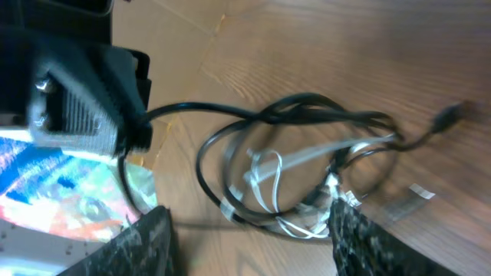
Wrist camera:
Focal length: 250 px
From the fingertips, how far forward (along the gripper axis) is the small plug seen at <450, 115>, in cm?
Roughly 14.4 cm.
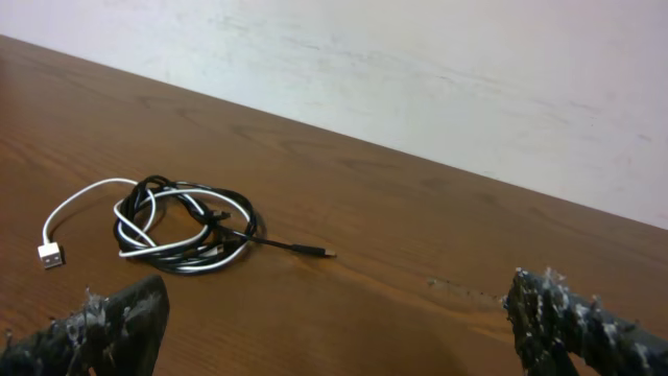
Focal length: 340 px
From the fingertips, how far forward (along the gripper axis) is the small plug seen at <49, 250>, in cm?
Roughly 16.5 cm.
